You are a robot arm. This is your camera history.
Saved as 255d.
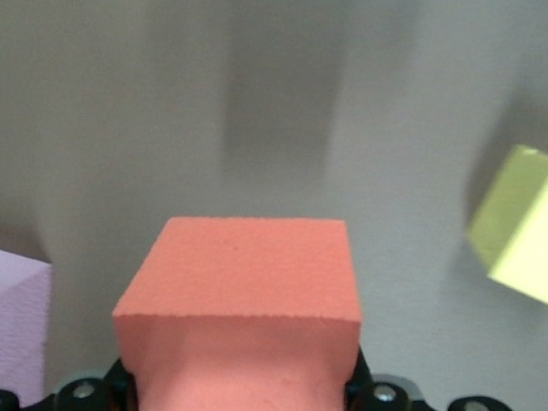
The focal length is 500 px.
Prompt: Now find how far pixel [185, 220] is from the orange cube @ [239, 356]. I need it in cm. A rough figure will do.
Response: ~6 cm.

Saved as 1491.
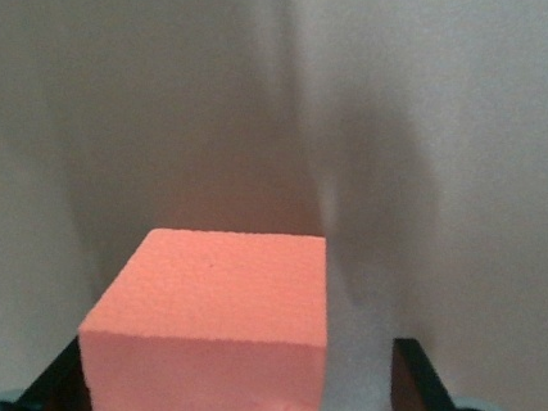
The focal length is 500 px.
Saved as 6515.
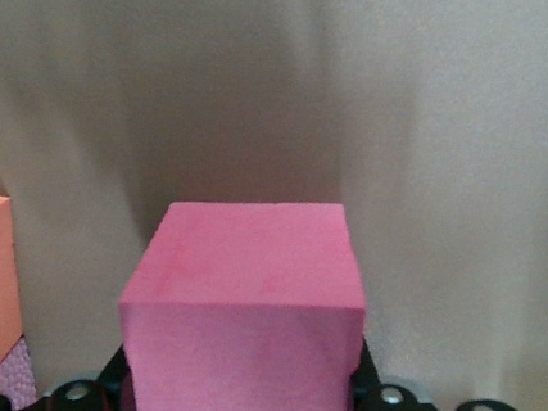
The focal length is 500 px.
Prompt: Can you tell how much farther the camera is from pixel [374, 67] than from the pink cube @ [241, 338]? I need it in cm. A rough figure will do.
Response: ~3 cm.

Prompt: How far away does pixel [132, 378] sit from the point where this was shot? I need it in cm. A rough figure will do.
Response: ~14 cm.

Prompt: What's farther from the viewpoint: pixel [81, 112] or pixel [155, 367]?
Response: Pixel [81, 112].

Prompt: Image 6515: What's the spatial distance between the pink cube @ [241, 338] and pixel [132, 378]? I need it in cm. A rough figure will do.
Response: ~4 cm.

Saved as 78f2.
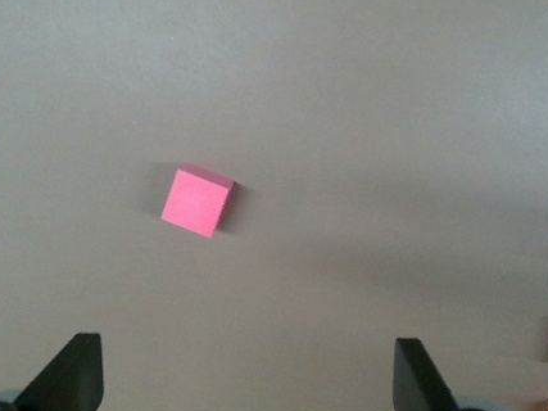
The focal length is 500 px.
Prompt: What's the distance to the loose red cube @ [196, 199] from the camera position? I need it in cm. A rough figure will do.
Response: ~54 cm.

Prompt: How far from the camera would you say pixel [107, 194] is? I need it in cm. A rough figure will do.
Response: ~61 cm.

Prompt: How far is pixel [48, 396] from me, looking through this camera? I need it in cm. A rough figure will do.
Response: ~12 cm.

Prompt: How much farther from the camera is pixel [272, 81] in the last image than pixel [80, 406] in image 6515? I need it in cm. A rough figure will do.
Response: 46 cm.

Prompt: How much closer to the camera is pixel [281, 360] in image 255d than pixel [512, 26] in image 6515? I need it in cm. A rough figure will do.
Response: 2 cm.

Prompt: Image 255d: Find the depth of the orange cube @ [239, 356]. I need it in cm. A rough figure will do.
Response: ~12 cm.

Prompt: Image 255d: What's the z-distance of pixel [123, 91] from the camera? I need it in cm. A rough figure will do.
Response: ~30 cm.

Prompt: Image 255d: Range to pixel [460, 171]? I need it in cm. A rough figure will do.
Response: ~28 cm.

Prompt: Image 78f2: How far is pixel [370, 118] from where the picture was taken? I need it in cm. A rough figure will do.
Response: ~58 cm.

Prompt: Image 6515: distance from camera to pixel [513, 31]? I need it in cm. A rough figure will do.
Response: ~14 cm.

